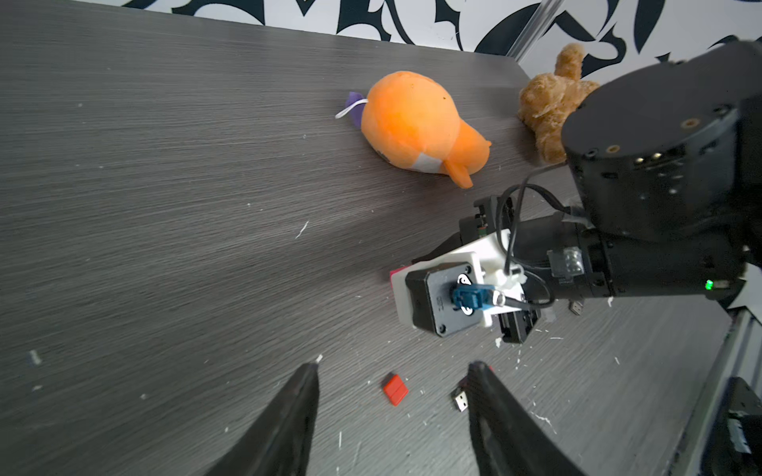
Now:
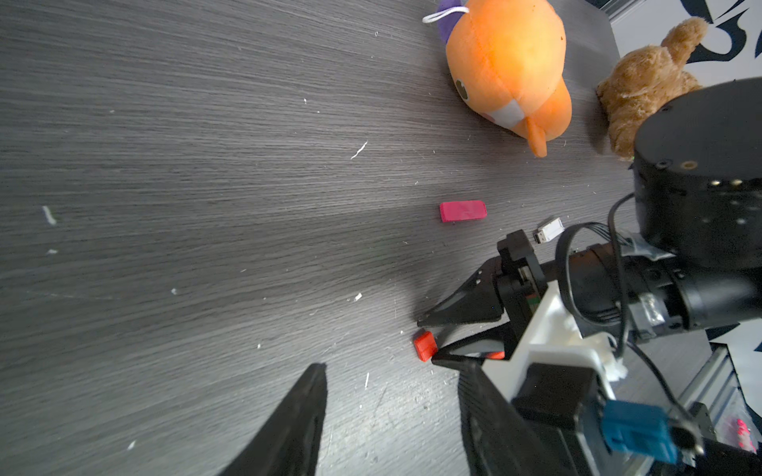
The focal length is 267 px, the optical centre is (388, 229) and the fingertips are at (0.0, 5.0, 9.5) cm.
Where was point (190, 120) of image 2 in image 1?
[152, 248]
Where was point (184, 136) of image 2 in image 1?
[147, 261]
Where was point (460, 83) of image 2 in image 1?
[380, 152]
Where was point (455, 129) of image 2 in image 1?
[389, 187]
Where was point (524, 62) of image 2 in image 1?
[416, 124]
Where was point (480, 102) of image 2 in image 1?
[399, 161]
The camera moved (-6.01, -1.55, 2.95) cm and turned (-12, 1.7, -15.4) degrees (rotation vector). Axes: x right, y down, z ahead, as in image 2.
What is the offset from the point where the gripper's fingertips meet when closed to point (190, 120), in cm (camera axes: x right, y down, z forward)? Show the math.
Match in image 1: (152, 248)
Lens distortion: small
With the camera's turn undone = (152, 248) rotated by (12, -1.7, 15.4) degrees = (141, 123)
Disparity in x = 141 - 190 = -49 px
Pixels from centre = 141 - 388 = -247 px
Depth = (focal length * move right - pixels from centre * move ahead) / disparity = (267 * (-6.01) - (-247) * 2.95) / (-49) = (-1604.67 - (-728.65)) / (-49) = -876.02 / (-49) = 17.9 cm
Right of the camera ~ -13.4 cm
Down from the camera ~ -6.8 cm
Offset = (right, down, depth) - fingertips = (-13.4, -6.8, 17.9) - (0.0, 5.0, 9.5) = (-13.4, -11.8, 8.4) cm
Between the fingers? no
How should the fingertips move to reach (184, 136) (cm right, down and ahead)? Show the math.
Match in image 1: (147, 261)
Lens distortion: small
With the camera's turn undone = (147, 261) rotated by (12, -1.7, 15.4) degrees = (134, 136)
Disparity in x = 134 - 184 = -50 px
Pixels from centre = 134 - 388 = -254 px
Depth = (focal length * move right - pixels from centre * move ahead) / disparity = (267 * (-6.01) - (-254) * 2.95) / (-50) = (-1604.67 - (-749.3)) / (-50) = -855.37 / (-50) = 17.1 cm
Right of the camera ~ -13.1 cm
Down from the camera ~ -5.6 cm
Offset = (right, down, depth) - fingertips = (-13.1, -5.6, 17.1) - (0.0, 5.0, 9.5) = (-13.1, -10.6, 7.6) cm
Between the fingers? no
